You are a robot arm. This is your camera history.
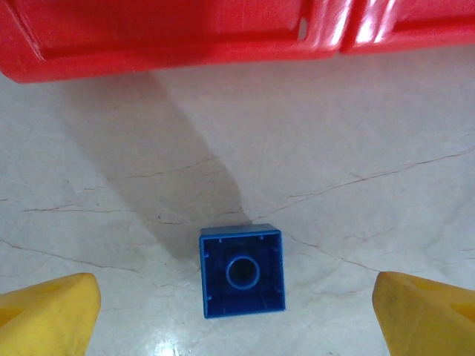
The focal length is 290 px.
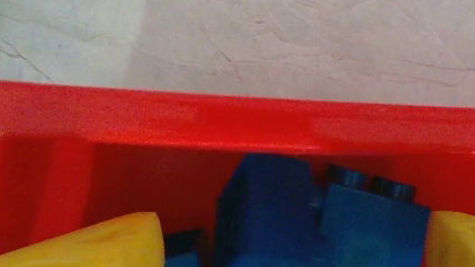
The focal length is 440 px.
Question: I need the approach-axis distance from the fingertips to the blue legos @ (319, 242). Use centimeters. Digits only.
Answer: 1.7

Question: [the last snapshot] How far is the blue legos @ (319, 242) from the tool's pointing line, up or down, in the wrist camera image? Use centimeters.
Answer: down: 2.1

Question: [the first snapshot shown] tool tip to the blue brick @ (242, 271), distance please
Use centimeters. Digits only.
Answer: 2.4

